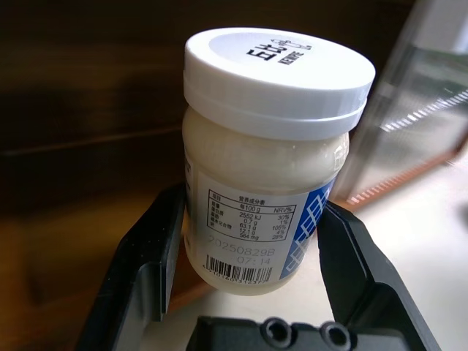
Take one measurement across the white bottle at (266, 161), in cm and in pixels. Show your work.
Actual size: about 4.5 cm
Endpoints: (186, 157), (341, 166)
Size in pixels = sqrt((341 - 186)^2 + (166 - 157)^2) = 155 px
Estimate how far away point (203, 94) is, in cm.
6.9
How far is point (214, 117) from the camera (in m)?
0.070
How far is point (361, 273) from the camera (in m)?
0.073
